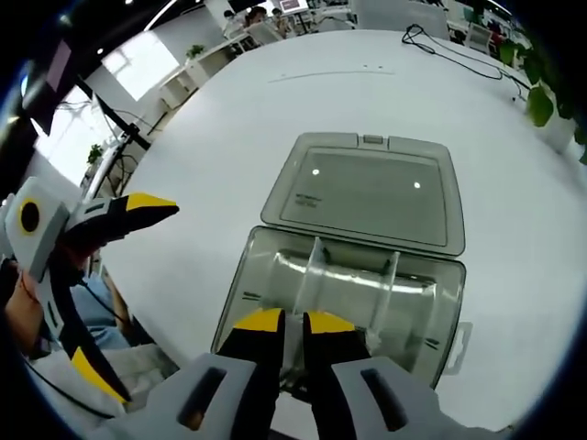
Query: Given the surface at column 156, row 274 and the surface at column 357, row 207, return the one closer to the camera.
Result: Checking the surface at column 156, row 274 against the surface at column 357, row 207, the one with less depth is the surface at column 357, row 207.
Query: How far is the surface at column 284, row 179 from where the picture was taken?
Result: The depth of the surface at column 284, row 179 is 0.180 meters.
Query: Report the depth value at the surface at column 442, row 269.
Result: The surface at column 442, row 269 is at a depth of 0.102 meters.
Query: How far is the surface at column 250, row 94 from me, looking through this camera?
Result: In camera coordinates, the surface at column 250, row 94 has a depth of 0.376 meters.
